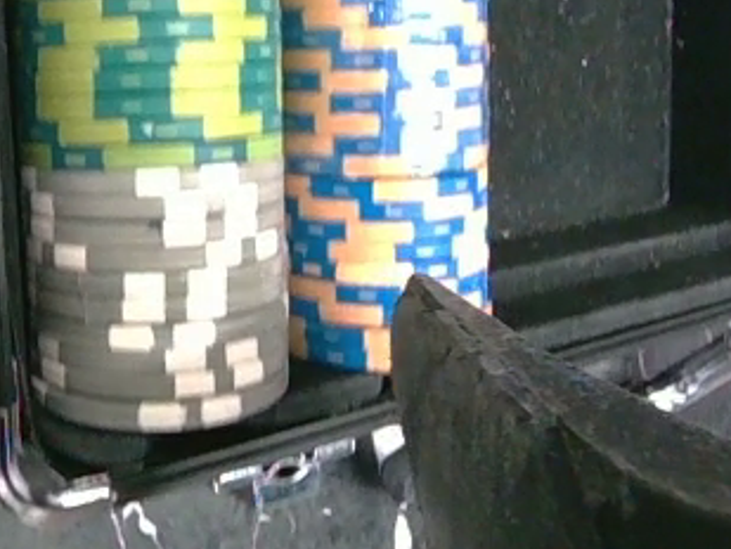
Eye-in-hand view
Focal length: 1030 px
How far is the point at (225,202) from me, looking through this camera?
I'd say 0.14 m.
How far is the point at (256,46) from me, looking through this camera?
I'd say 0.14 m.
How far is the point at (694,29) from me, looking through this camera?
I'd say 0.26 m.
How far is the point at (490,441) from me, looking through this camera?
I'd say 0.10 m.
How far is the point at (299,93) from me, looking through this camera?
I'd say 0.16 m.
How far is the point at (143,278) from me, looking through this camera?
I'd say 0.14 m.
